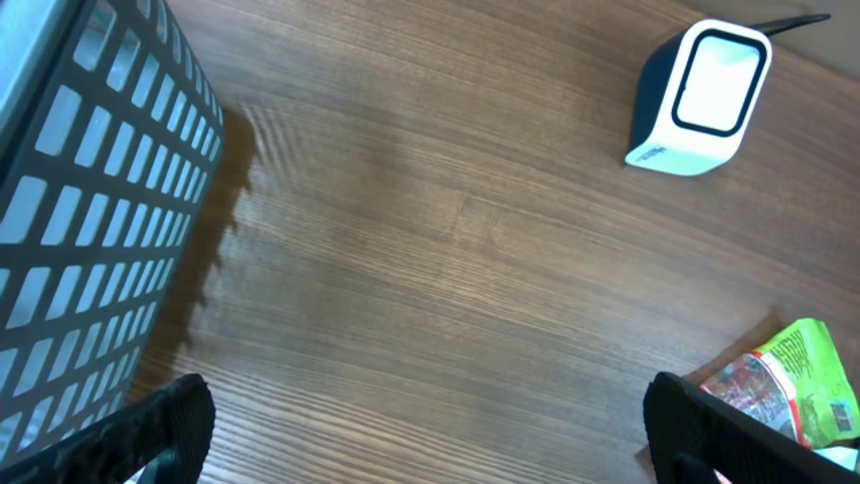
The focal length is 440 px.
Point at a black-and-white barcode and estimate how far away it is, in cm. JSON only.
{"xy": [837, 405], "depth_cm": 44.6}
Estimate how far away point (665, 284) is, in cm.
45.3
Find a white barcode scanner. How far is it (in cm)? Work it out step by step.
Pixel: (706, 67)
Endpoints: (663, 44), (753, 107)
Apparent span = sqrt((753 - 663)**2 + (107 - 44)**2) = 110 px
Real span ~ 9.8 cm
Distance from the camera = focal length * real span / apparent span = 440 * 9.8 / 110 = 39.2 cm
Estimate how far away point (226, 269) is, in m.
0.388
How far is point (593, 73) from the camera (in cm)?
45.2
